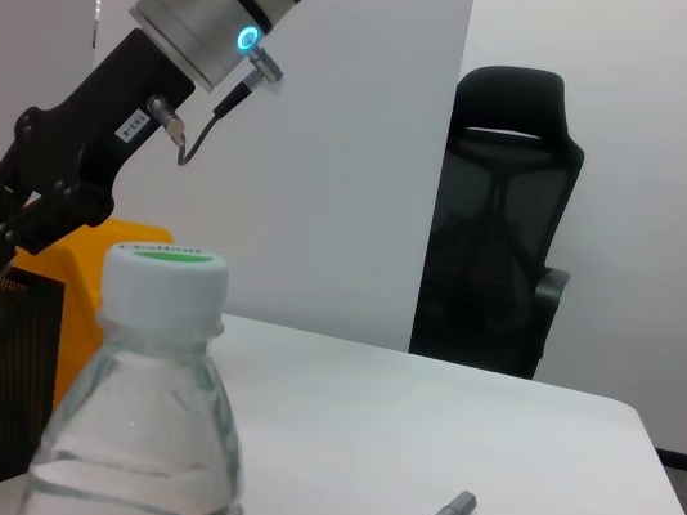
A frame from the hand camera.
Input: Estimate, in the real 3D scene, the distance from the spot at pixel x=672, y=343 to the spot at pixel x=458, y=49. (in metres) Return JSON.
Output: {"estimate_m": 1.935}
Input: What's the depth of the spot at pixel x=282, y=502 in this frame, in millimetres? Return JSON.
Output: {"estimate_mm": 454}
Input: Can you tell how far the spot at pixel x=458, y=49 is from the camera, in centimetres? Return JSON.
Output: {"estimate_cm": 82.6}
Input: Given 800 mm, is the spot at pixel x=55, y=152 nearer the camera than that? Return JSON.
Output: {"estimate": true}
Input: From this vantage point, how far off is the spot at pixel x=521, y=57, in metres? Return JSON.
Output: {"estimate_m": 2.361}
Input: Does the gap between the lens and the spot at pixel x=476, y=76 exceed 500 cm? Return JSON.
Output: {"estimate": false}
